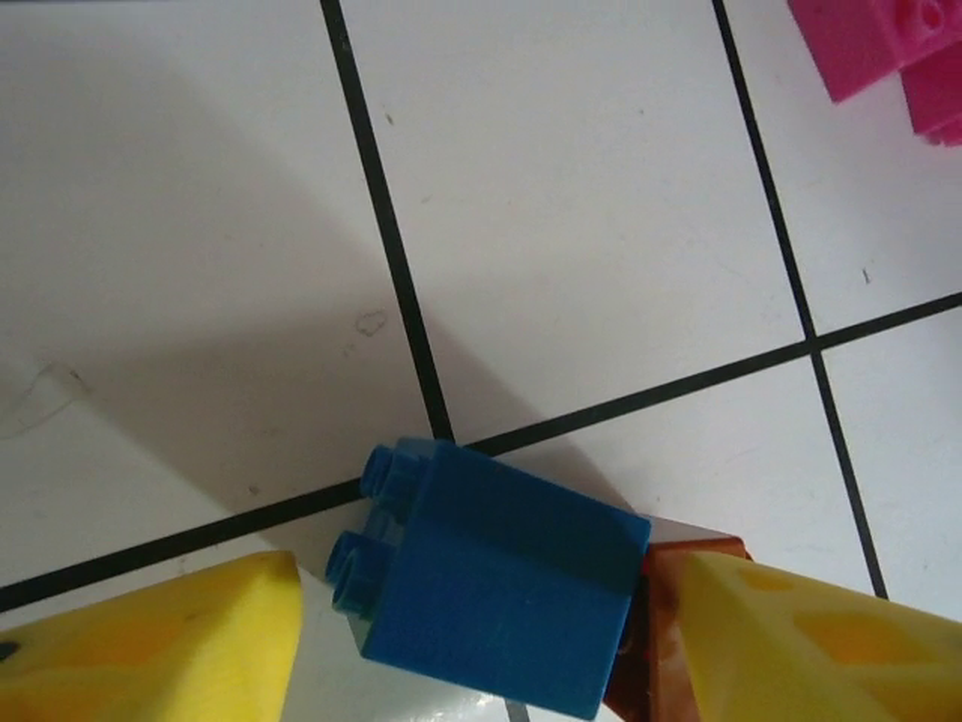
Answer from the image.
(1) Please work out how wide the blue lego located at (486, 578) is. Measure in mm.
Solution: 31 millimetres
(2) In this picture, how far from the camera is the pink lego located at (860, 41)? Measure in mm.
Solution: 150 millimetres
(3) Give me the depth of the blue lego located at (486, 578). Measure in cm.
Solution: 9 centimetres
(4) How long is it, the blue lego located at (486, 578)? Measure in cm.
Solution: 5 centimetres
